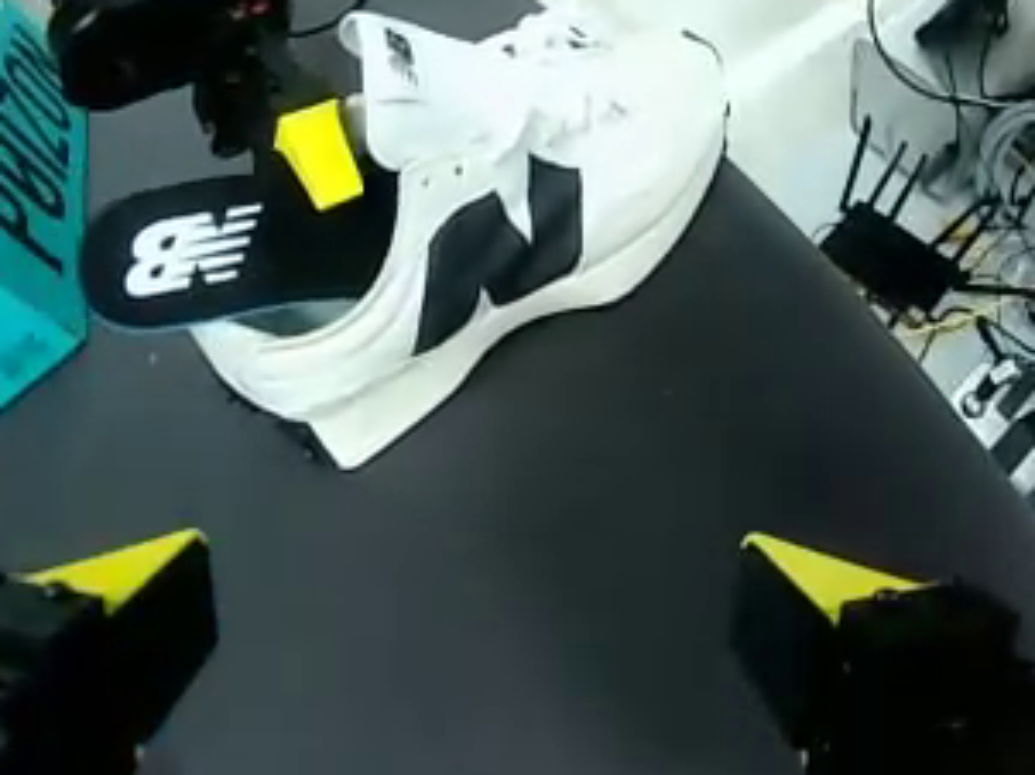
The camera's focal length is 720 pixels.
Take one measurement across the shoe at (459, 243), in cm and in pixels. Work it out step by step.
Real span ~ 23.8 cm
Edges: (354, 463), (568, 18)
Span in pixels = sqrt((568 - 354)**2 + (463 - 18)**2) = 494 px
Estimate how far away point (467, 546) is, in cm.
30.9
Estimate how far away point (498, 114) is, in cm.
29.5
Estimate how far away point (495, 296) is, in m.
0.325
